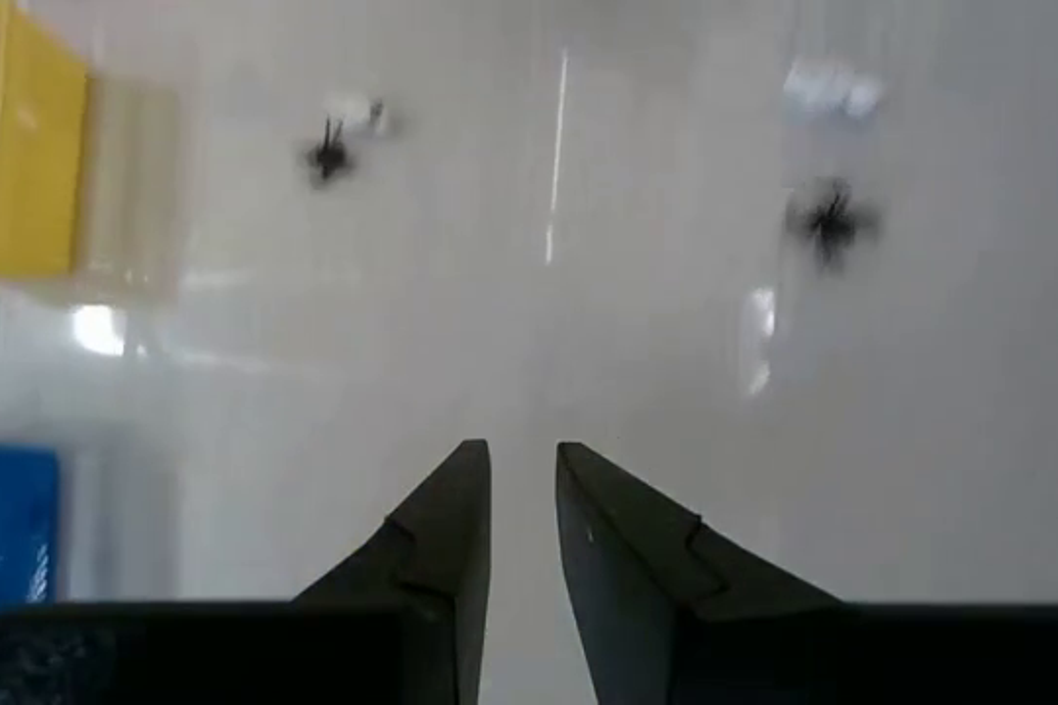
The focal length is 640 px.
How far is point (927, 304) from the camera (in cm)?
23.0
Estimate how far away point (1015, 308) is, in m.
0.22
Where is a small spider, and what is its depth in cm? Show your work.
Position in the image: (827, 222)
Endpoints: (809, 198), (852, 243)
Apparent span = sqrt((852 - 809)^2 + (243 - 198)^2) = 62 px
Physical span ≈ 2.4 cm
Distance from the camera = focal length * physical span / apparent span = 640 * 2.4 / 62 = 24.8 cm
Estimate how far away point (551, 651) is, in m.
0.27
